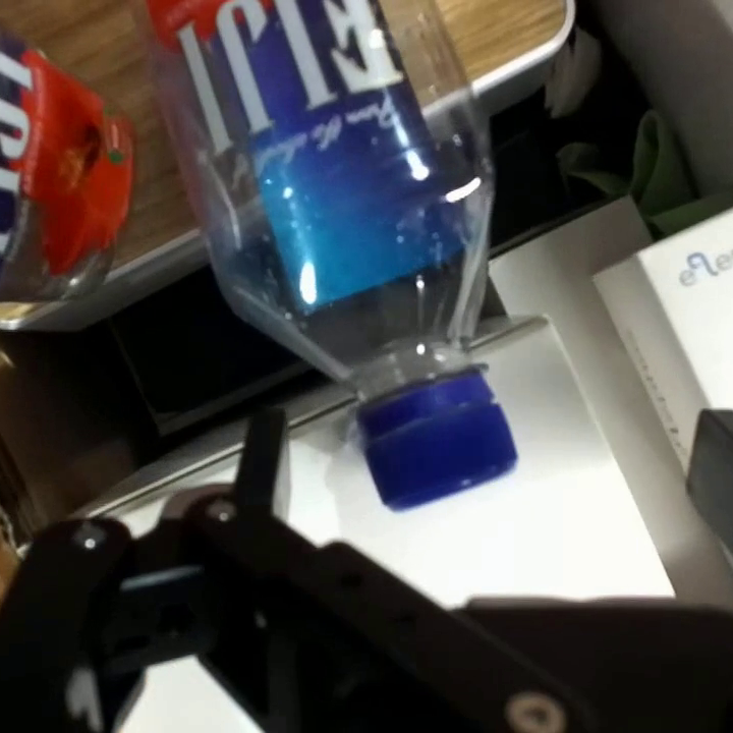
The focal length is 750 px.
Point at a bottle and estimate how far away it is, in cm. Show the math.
Location: (313, 88)
Edge pixels: (215, 273), (492, 185)
Apparent span = sqrt((492 - 215)^2 + (273 - 185)^2) = 291 px
Actual span: about 6.0 cm
Depth = focal length * actual span / apparent span = 750 * 6.0 / 291 = 15.5 cm
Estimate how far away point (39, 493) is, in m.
0.221
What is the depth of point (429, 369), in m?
0.152
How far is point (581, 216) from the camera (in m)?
0.231
